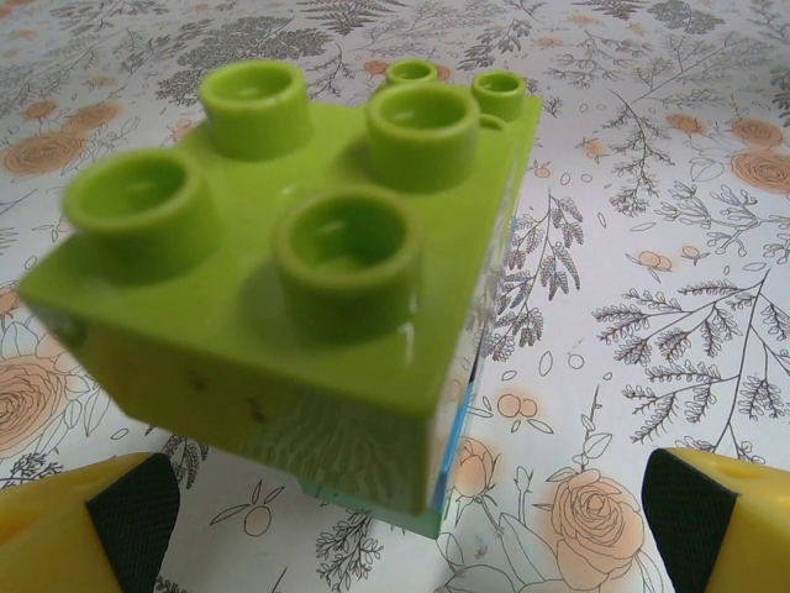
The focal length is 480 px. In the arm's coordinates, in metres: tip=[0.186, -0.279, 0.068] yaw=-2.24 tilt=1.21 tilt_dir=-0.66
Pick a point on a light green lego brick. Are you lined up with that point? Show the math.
Light green lego brick: pixel (188, 332)
Where the gripper would land, going straight down: (408, 473)
Error right in the image: about -0.015 m
Error up in the image: about -0.016 m, ignoring height (the point only appears above the landing spot because of the viewpoint)
Image right, in the arm's axes = (cos(yaw), sin(yaw)) = (cos(-2.24), sin(-2.24)) = (-0.620, -0.784)
Image up, in the arm's axes = (-sin(yaw), cos(yaw)) = (0.784, -0.620)
Move = error right * image right + error up * image up = -0.015 * (-0.620, -0.784) + (-0.016) * (0.784, -0.620) = (-0.003, 0.022) m
Target = tip + move = (0.186, -0.279) + (-0.003, 0.022) = (0.183, -0.257) m
Length of the move = sqrt((-0.003)^2 + 0.022^2) = 0.022 m
Lined up (within 0.02 m)? 0.022 >= 0.02, so no
